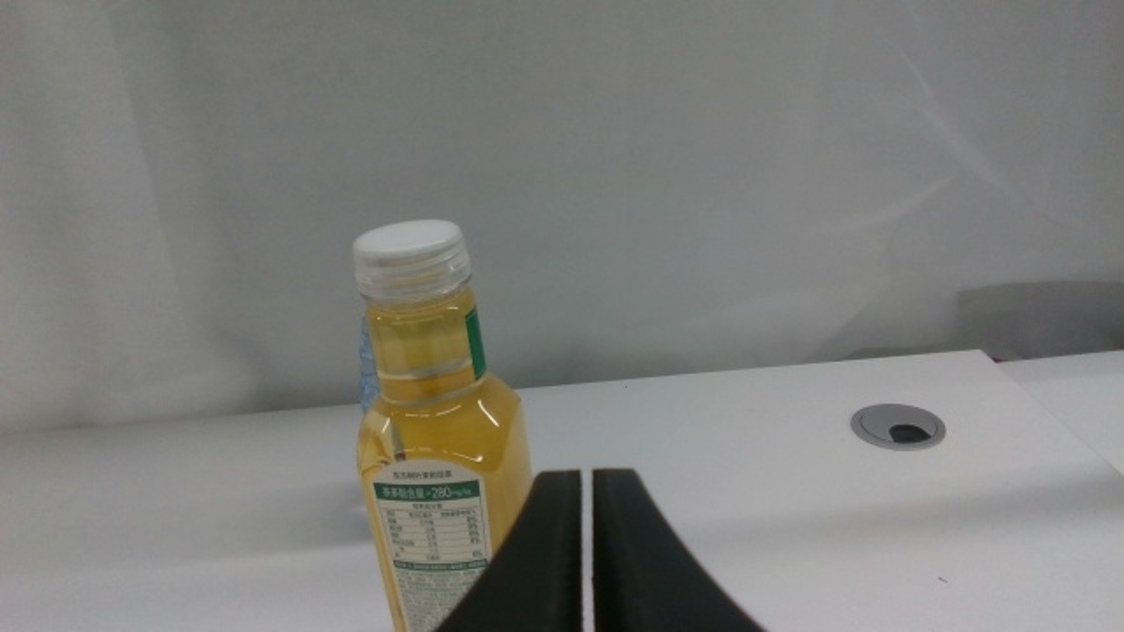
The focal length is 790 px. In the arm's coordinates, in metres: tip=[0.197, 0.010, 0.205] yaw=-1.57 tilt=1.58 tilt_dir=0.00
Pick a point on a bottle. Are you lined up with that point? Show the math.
Bottle: at (443, 455)
Spot straight below the gripper: below the picture
Gap right in the picture ≈ -0.054 m
Gap up in the picture ≈ 0.149 m
Picture right, in the arm's axes = (cos(yaw), sin(yaw)) = (cos(-1.57), sin(-1.57)) = (0.001, -1.000)
Picture up, in the arm's axes = (-sin(yaw), cos(yaw)) = (1.000, 0.001)
Move = gap right · picture right + gap up · picture up = -0.054 · (0.001, -1.000) + 0.149 · (1.000, 0.001) = (0.149, 0.054) m
Target = tip + move = (0.197, 0.010) + (0.149, 0.054) = (0.346, 0.064) m
Distance to move = √(0.149² + 0.054²) = 0.158 m
Lined up (within 0.02 m)? 0.158 ≥ 0.02, so no
